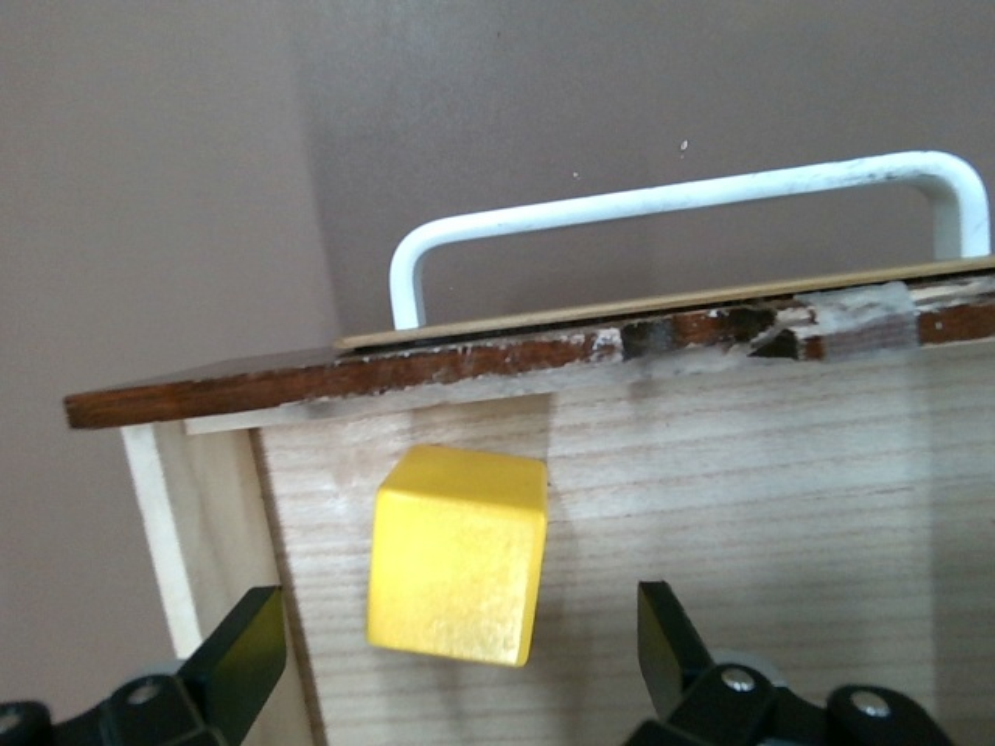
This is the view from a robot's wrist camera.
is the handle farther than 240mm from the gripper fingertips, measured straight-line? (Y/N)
N
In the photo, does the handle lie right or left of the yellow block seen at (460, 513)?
Right
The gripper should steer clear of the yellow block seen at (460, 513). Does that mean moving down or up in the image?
Down
